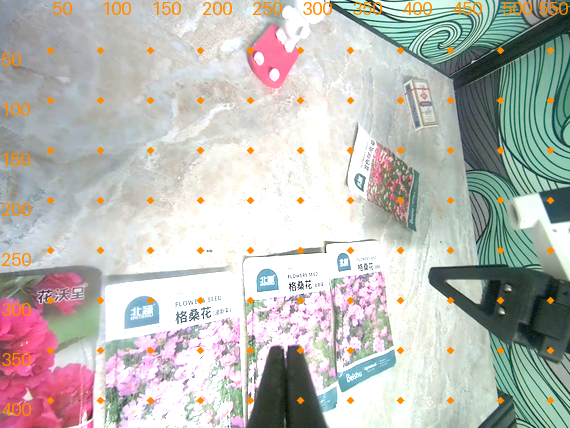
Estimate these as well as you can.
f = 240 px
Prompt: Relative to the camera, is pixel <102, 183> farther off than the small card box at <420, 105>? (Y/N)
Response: N

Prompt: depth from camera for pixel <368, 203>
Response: 37.4 centimeters

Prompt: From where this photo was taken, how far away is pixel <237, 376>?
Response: 23.5 centimeters

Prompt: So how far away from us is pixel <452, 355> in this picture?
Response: 44.0 centimeters

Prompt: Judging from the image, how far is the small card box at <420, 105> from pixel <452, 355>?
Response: 44.4 centimeters

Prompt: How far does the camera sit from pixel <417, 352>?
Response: 38.7 centimeters

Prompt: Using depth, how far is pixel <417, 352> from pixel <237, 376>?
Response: 31.0 centimeters

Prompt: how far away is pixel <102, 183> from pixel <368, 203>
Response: 33.3 centimeters

